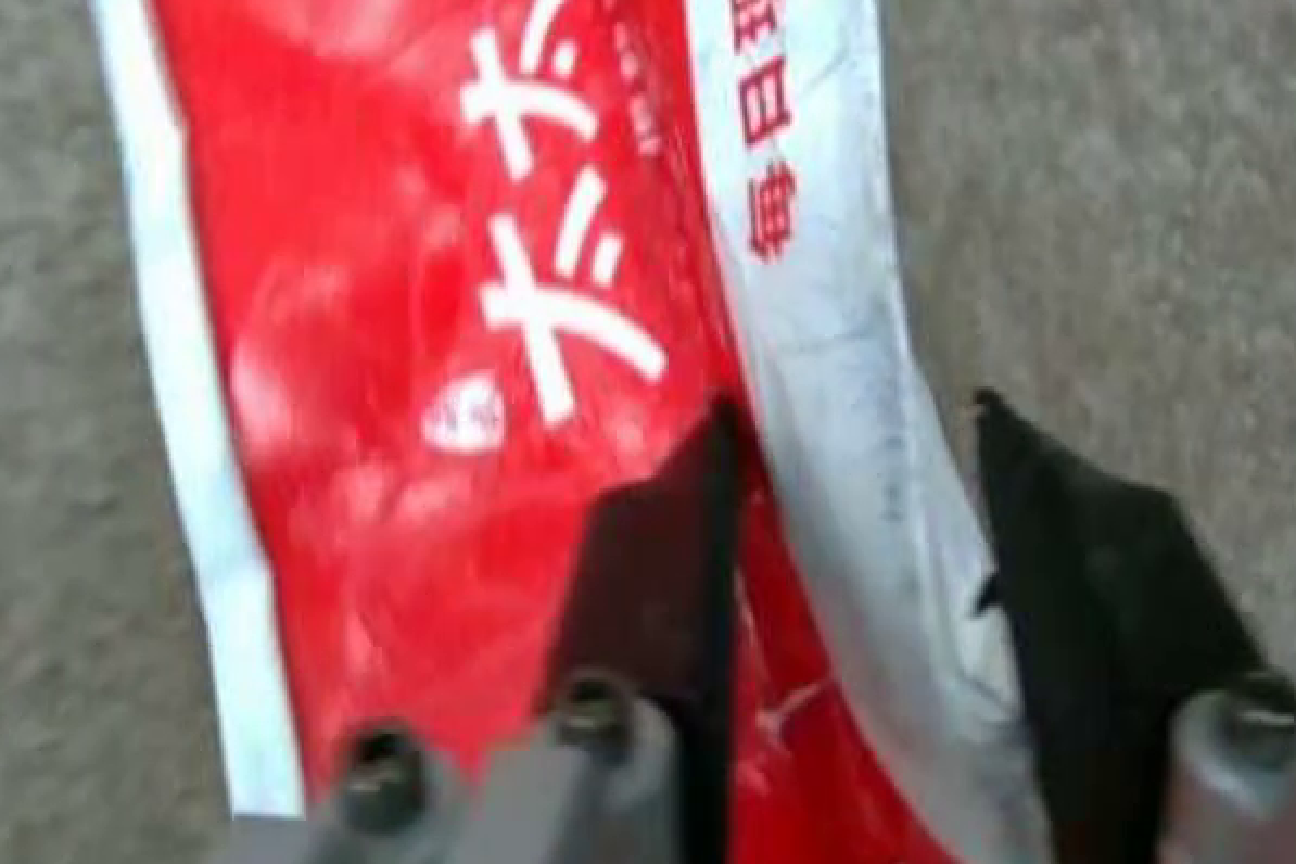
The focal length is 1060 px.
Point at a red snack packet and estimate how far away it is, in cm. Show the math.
Position in the image: (487, 16)
Edge pixels: (176, 496), (911, 361)
Size in the image = √((911 − 176)² + (496 − 361)²) = 747 px
Actual size ≈ 8.3 cm
Depth = focal length × actual size ÷ size in the image = 1060 × 8.3 ÷ 747 = 11.8 cm
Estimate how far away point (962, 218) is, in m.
0.17
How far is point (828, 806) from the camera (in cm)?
11.8
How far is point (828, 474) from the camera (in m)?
0.12
